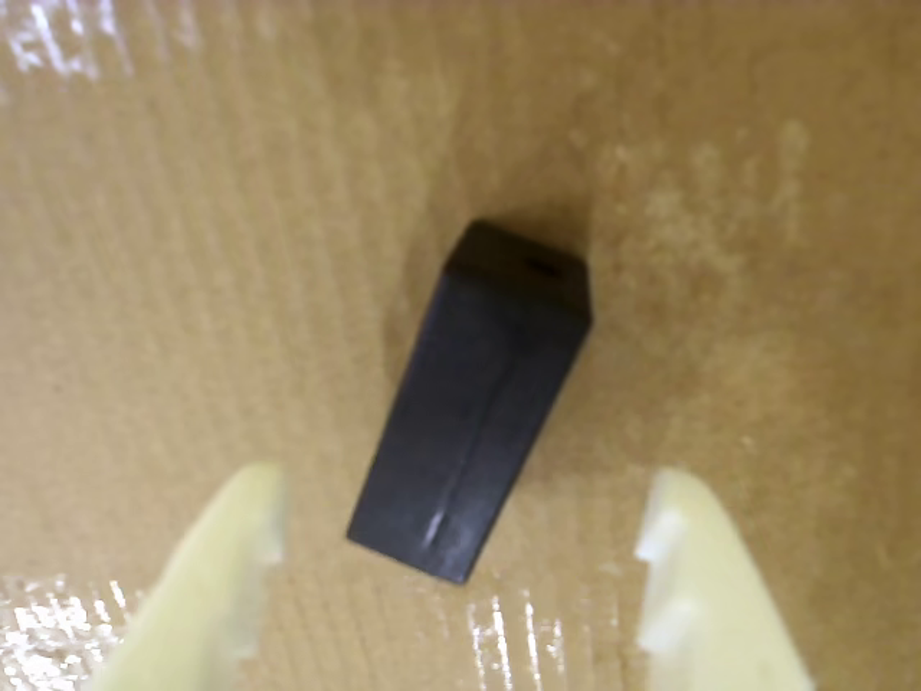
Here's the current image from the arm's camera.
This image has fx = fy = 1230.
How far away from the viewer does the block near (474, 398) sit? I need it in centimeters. Roughly 12.2 cm from the viewpoint.
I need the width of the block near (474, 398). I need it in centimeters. About 1.5 cm, judging by the image.
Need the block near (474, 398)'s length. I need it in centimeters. Roughly 3.7 cm.
